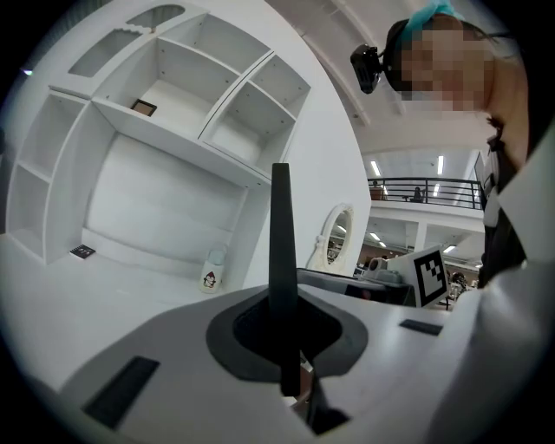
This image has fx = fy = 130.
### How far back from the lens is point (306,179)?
89.4 cm.

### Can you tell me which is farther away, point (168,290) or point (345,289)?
Point (168,290).

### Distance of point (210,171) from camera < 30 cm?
No.

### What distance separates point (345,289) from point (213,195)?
61.6 cm.

